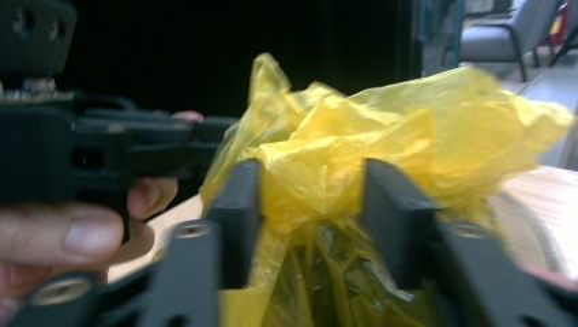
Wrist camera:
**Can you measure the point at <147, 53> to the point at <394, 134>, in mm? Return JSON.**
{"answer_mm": 1053}

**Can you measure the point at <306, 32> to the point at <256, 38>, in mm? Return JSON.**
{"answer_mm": 283}

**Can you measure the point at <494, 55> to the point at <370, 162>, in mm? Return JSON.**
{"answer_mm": 3187}

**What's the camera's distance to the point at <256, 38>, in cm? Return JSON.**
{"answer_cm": 131.5}

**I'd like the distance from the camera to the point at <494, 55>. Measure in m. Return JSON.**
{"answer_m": 2.570}

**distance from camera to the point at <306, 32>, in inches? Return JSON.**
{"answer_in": 57.4}

